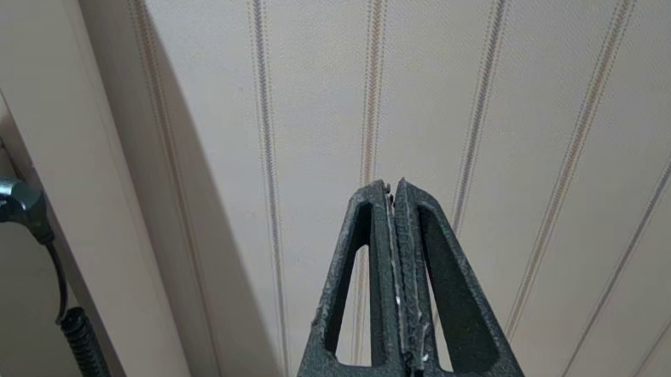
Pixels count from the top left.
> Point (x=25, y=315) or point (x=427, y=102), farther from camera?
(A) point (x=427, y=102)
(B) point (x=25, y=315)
B
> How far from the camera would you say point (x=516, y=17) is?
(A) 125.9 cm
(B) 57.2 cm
B
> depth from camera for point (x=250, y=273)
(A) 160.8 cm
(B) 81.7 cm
B
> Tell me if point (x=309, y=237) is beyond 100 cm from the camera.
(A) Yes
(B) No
B
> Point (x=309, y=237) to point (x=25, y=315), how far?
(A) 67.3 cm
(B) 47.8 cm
B
